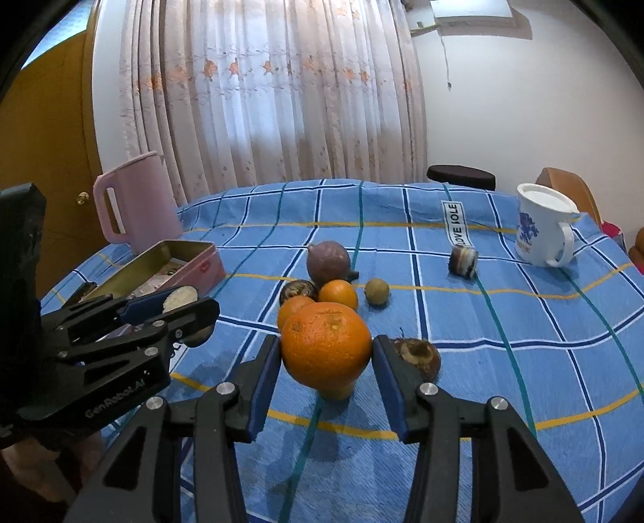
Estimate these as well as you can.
From the viewpoint of this photo, the point at column 230, row 138 is 40.0 in away.
Of the point at column 163, row 258 and the point at column 351, row 67, the one nearer the lens is the point at column 163, row 258.
The estimated depth of the point at column 349, row 248 from the camera is 13.4 in.
The point at column 490, row 263 is at a depth of 10.8 in.
Comparing how far the point at column 378, row 81 and the point at column 258, row 135 are from the camera, the farther is the point at column 378, row 81.
